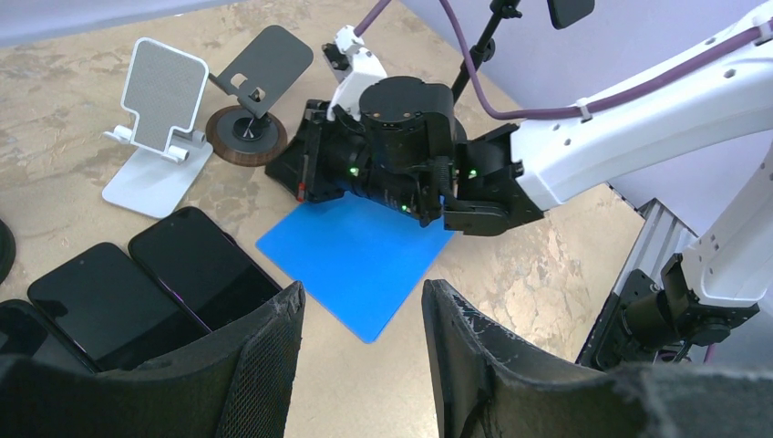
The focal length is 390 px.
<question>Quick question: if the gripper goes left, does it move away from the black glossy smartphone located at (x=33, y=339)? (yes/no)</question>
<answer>No</answer>
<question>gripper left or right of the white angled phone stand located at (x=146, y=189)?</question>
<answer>Right</answer>
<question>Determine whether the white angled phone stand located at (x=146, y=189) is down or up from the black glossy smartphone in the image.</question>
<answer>Up</answer>
